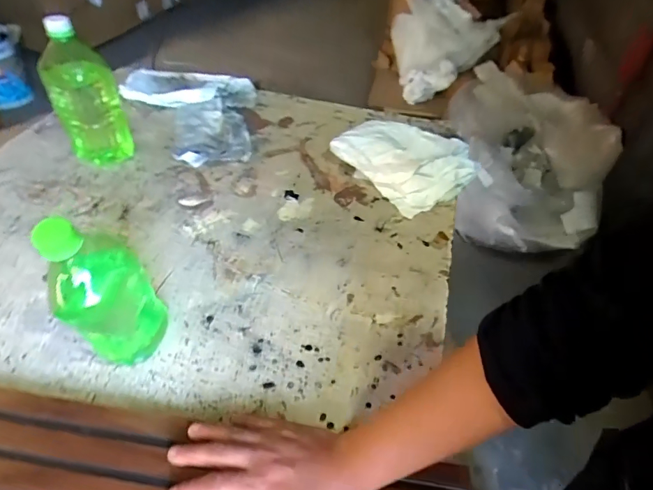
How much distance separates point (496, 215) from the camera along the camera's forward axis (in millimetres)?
1701

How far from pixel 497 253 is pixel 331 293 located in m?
1.40

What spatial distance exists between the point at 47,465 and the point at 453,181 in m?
0.65

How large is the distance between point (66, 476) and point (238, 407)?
0.16 metres

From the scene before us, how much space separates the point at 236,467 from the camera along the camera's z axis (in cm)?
36.4

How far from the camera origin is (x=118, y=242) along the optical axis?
587 millimetres

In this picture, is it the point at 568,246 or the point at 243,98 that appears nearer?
the point at 243,98

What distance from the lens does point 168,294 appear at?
539 millimetres

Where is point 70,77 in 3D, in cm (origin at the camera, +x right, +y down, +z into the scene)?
(-37.8, -24.6, 62.1)

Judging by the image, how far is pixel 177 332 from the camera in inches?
19.60

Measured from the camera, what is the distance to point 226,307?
526 millimetres

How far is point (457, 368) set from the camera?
1.081ft

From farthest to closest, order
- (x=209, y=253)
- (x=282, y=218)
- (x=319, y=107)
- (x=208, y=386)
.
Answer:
(x=319, y=107)
(x=282, y=218)
(x=209, y=253)
(x=208, y=386)

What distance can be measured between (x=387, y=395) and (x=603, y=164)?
90.44 inches

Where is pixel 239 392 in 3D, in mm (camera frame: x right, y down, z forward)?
(-93, 158, 449)

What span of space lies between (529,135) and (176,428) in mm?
2464

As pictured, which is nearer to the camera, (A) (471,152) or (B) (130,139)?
(B) (130,139)

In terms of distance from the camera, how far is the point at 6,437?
391 millimetres

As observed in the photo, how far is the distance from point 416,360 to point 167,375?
0.28 m

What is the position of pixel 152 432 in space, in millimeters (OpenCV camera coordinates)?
(-168, 181, 406)

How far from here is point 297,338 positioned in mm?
502

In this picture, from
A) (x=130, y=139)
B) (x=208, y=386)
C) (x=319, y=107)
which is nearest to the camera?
(x=208, y=386)

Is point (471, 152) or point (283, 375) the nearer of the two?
point (283, 375)
